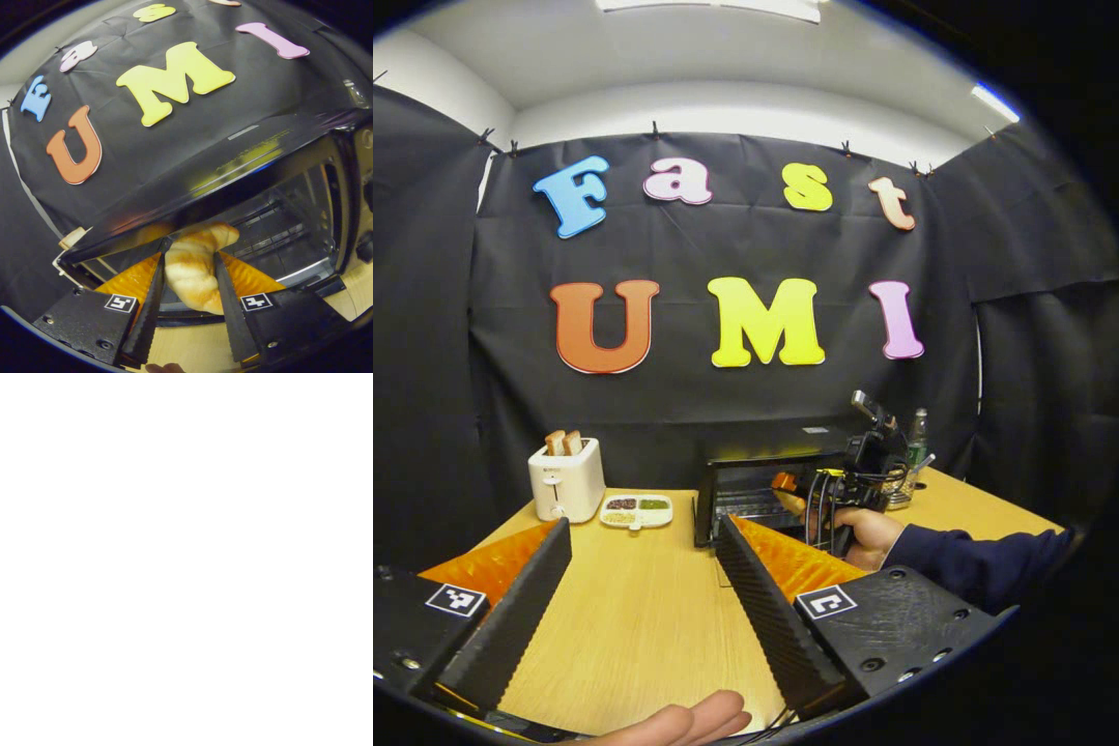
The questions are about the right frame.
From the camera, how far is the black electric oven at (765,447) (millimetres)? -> 565 mm
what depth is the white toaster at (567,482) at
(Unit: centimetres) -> 50.0 cm
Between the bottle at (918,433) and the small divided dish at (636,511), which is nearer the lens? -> The small divided dish
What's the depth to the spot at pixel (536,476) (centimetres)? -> 48.3 cm
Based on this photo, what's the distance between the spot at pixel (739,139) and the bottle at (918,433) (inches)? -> 48.6 in
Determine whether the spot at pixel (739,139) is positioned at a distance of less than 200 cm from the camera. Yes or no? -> Yes
